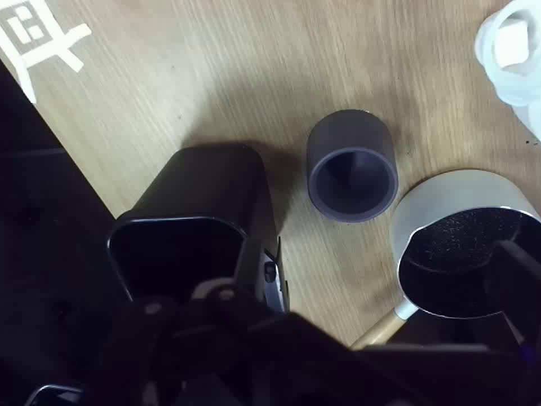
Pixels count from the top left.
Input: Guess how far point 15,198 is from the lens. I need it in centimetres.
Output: 163.2 centimetres.
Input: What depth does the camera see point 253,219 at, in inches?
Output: 14.4 inches.
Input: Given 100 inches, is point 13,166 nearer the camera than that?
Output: Yes.
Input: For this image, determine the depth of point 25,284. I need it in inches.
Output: 74.9 inches.
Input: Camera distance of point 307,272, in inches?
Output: 22.3 inches.
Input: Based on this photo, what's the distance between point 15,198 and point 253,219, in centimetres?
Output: 157.5 centimetres.
